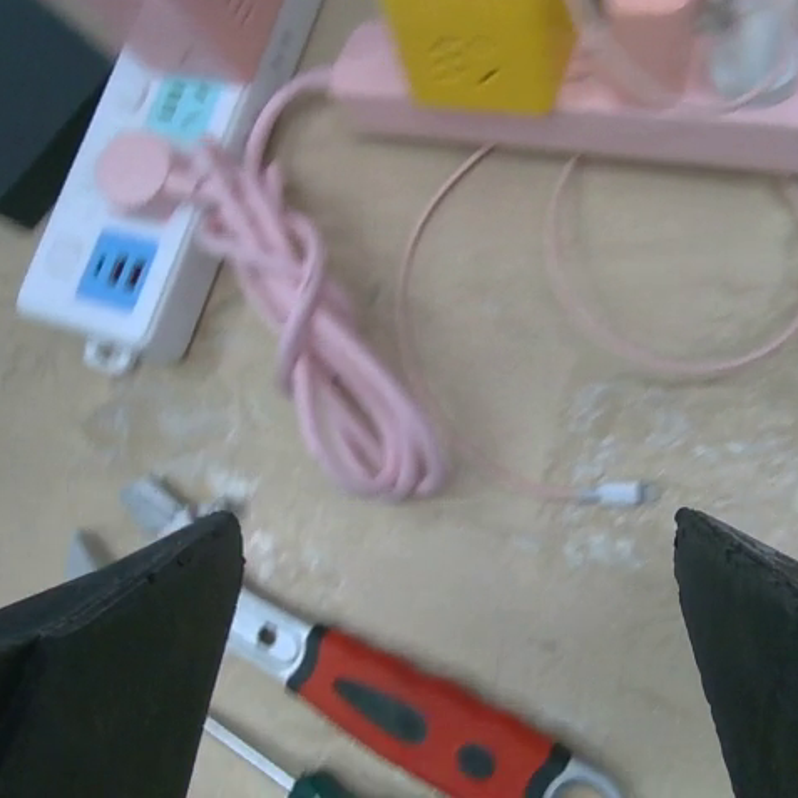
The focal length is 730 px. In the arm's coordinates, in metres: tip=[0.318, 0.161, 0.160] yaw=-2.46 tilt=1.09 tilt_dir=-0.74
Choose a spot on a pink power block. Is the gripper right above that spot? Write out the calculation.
Pink power block: at (198, 35)
Spot straight below the gripper: (559, 565)
Offset right in the picture ≈ -0.132 m
Offset up in the picture ≈ 0.212 m
Picture right, in the arm's axes = (cos(yaw), sin(yaw)) = (cos(-2.46), sin(-2.46)) = (-0.777, -0.630)
Picture up, in the arm's axes = (-sin(yaw), cos(yaw)) = (0.630, -0.777)
Move = offset right × picture right + offset up × picture up = -0.132 × (-0.777, -0.630) + 0.212 × (0.630, -0.777) = (0.236, -0.082) m
Target = tip + move = (0.318, 0.161) + (0.236, -0.082) = (0.554, 0.079) m
Length of the move = √(0.236² + (-0.082)²) = 0.250 m
Lined up (within 0.02 m)? 0.250 ≥ 0.02, so no
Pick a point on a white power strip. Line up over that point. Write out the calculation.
White power strip: at (119, 280)
Spot straight below the gripper: (559, 565)
Offset right in the picture ≈ -0.185 m
Offset up in the picture ≈ 0.123 m
Picture right, in the arm's axes = (cos(yaw), sin(yaw)) = (cos(-2.46), sin(-2.46)) = (-0.777, -0.630)
Picture up, in the arm's axes = (-sin(yaw), cos(yaw)) = (0.630, -0.777)
Move = offset right × picture right + offset up × picture up = -0.185 × (-0.777, -0.630) + 0.123 × (0.630, -0.777) = (0.221, 0.021) m
Target = tip + move = (0.318, 0.161) + (0.221, 0.021) = (0.539, 0.182) m
Length of the move = √(0.221² + 0.021²) = 0.222 m
Lined up before moving (within 0.02 m)? 0.222 ≥ 0.02, so no
